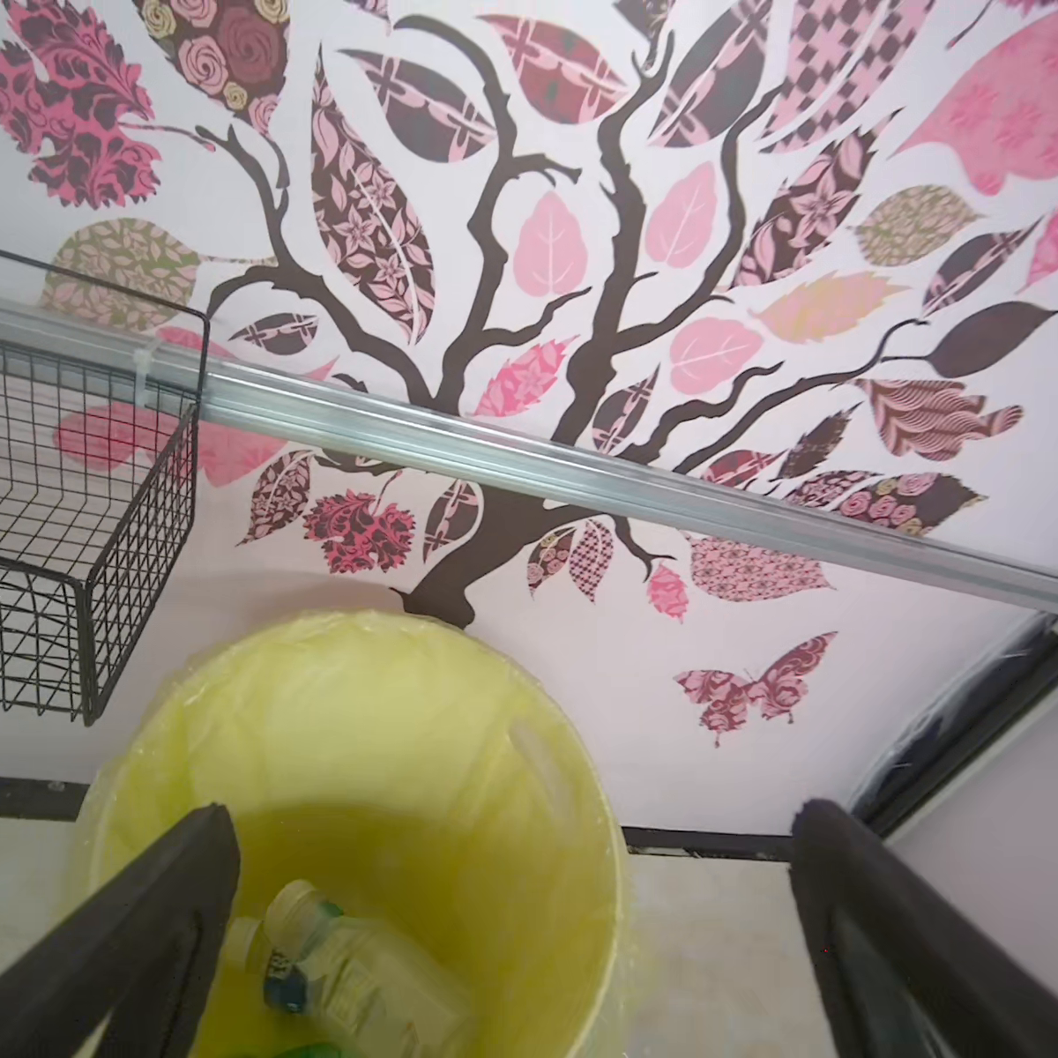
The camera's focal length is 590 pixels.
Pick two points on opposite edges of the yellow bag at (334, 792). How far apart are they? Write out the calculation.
True size ≈ 26.1 cm
Endpoints: (147, 719), (626, 906)
Size in pixels = √((626 − 147)² + (906 − 719)²) = 514 px
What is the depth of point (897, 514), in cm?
52.7
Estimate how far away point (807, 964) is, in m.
0.640
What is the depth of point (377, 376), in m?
0.396
